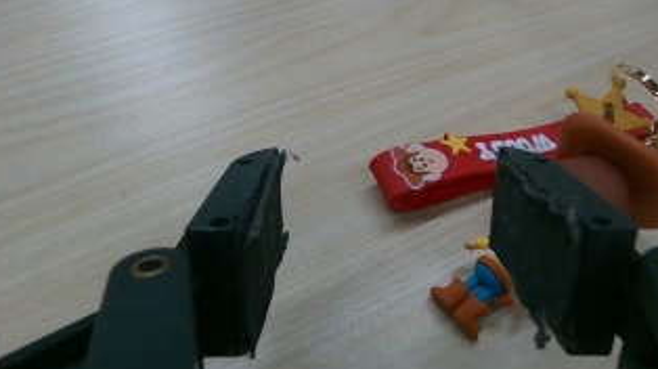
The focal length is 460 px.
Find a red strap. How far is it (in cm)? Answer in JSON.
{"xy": [430, 172], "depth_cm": 13.6}
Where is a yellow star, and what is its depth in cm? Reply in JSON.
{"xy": [455, 143], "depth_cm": 14.6}
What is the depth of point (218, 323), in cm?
7.1
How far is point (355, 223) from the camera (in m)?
0.139
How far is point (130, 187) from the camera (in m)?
0.147
